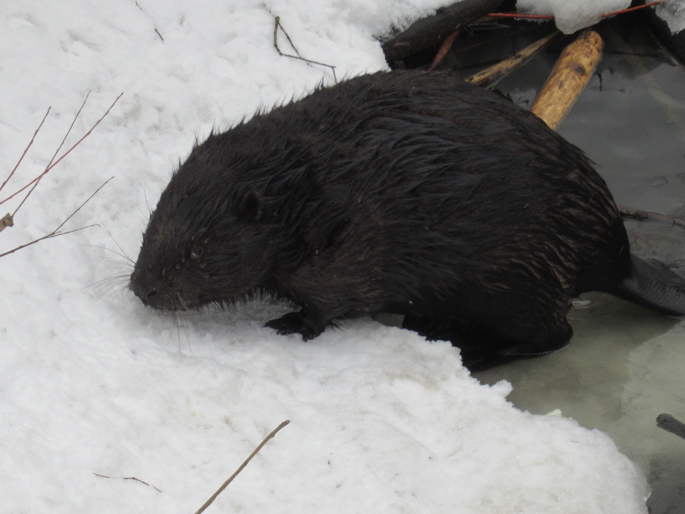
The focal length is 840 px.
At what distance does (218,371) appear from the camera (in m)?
2.92

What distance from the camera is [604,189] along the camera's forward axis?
11.3ft

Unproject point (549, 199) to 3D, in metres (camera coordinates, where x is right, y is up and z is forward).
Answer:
(0.78, 0.22, 3.25)

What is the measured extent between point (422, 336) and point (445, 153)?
0.75 meters

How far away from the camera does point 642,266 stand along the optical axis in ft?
11.9

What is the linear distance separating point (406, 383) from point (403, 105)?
40.9 inches

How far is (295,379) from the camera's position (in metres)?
3.02

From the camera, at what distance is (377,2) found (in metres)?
4.39

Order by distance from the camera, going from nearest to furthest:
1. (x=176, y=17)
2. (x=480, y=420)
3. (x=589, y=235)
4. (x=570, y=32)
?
(x=480, y=420) < (x=589, y=235) < (x=176, y=17) < (x=570, y=32)

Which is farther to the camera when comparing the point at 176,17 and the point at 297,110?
the point at 176,17

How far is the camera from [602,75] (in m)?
4.75

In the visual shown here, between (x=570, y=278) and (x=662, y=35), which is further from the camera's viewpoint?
(x=662, y=35)

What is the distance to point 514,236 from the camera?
10.6 feet

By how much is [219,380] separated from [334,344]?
23.2 inches

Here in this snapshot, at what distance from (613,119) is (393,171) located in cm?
193

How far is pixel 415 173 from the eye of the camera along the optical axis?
3.12 m

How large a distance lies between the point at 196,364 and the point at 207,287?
31 centimetres

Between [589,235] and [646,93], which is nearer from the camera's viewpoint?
[589,235]

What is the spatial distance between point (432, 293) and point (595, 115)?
180cm

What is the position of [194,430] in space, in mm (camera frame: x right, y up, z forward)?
(-464, -541, 2648)

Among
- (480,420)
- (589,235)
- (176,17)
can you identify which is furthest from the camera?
(176,17)

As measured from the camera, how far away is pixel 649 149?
4.41 metres

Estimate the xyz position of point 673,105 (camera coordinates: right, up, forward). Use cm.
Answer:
(175, 81, 458)
